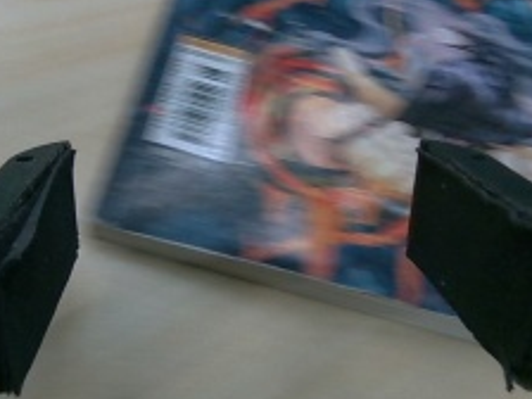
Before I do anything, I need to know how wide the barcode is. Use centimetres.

2.3

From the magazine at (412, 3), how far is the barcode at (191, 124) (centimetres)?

10.3

